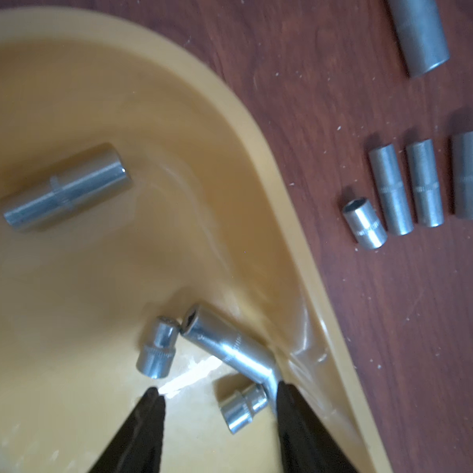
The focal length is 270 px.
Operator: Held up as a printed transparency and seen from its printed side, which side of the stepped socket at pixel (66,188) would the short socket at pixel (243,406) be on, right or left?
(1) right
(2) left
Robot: 1
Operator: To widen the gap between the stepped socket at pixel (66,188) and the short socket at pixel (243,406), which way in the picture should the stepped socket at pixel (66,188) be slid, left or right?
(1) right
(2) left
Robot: 2
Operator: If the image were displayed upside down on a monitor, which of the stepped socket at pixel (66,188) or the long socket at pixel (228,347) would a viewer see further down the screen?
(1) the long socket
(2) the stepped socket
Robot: 2
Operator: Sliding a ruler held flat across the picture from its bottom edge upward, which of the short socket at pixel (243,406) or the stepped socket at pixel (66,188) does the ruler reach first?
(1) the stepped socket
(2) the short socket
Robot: 2
